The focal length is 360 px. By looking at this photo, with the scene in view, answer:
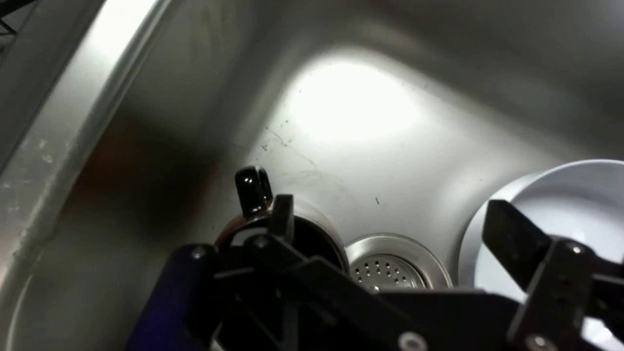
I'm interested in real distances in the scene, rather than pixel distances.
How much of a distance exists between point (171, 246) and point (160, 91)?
0.142 metres

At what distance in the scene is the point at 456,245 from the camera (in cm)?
30.8

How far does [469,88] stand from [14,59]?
304 millimetres

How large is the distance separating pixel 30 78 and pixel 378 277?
10.22 inches

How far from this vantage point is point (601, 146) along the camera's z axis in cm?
29.3

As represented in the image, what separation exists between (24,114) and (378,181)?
9.46 inches

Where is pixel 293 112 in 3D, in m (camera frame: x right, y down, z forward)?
(-0.019, -0.056, 0.312)

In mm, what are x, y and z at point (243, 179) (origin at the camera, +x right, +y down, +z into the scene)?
(-47, 2, 236)

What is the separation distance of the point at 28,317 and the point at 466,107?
0.329m

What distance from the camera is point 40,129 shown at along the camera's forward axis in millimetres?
164

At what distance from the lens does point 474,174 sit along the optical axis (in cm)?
31.1

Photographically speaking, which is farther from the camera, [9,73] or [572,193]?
[572,193]

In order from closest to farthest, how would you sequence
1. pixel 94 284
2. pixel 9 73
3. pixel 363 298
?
pixel 363 298
pixel 9 73
pixel 94 284

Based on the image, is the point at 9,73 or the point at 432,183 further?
the point at 432,183

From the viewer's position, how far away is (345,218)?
30.6cm

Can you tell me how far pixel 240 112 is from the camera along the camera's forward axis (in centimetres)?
30.2

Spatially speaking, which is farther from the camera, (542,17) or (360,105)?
(360,105)

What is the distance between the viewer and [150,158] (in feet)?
0.743

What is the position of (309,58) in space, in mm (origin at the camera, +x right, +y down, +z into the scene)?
(-5, -103, 312)

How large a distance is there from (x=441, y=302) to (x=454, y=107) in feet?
0.833

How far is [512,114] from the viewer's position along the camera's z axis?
30.4 centimetres

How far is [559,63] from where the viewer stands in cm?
26.2

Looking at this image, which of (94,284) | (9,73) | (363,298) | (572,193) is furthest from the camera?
(572,193)
